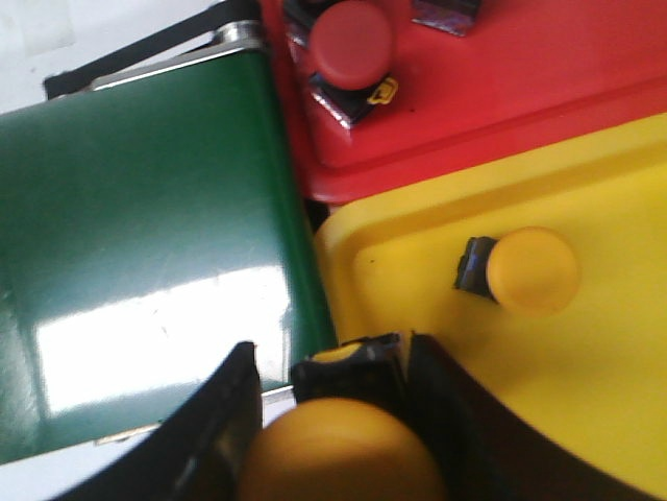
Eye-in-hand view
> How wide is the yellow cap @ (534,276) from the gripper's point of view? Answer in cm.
Somewhere near 3.7 cm.
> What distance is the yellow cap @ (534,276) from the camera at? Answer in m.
About 0.214 m from the camera.
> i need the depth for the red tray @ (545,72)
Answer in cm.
Roughly 29.9 cm from the viewpoint.
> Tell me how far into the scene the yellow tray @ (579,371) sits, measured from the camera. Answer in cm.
Somewhere near 28.3 cm.
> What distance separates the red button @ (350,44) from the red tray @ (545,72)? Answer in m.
About 0.137 m.
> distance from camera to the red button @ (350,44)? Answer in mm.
Close to 226 mm.
